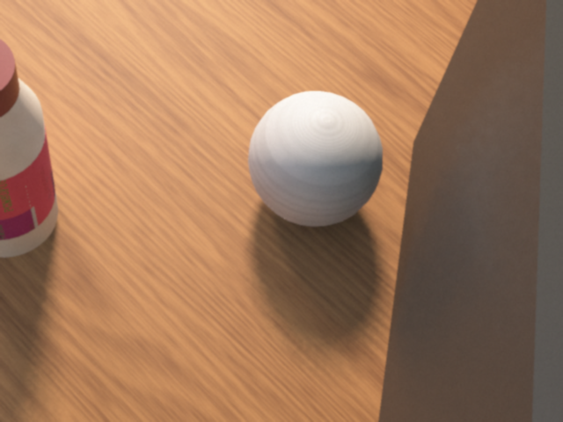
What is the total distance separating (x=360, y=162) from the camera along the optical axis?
0.358 metres

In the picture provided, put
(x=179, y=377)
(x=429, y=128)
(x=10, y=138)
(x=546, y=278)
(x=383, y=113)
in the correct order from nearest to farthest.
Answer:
(x=546, y=278) < (x=10, y=138) < (x=179, y=377) < (x=429, y=128) < (x=383, y=113)

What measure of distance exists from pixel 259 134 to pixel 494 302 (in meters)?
0.162

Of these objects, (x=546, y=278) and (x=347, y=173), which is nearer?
(x=546, y=278)

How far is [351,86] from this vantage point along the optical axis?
43.9 cm

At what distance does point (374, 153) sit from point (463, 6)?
0.498 ft

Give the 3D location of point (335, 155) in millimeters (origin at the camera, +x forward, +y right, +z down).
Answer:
(353, 21, -22)

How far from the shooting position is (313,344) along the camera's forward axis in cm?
36.9

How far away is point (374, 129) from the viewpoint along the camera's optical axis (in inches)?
14.57

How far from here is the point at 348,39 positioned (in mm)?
454

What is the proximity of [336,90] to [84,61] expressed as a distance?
121mm

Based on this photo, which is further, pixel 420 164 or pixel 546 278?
pixel 420 164

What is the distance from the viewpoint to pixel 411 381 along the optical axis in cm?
31.0

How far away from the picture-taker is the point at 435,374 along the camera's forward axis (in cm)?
27.6

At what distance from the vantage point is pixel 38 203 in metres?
0.351

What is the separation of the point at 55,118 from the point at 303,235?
0.407 feet

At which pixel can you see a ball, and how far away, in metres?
(315,158), 0.352 metres

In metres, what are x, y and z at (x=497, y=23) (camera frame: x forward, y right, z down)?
(0.300, 0.072, -0.062)
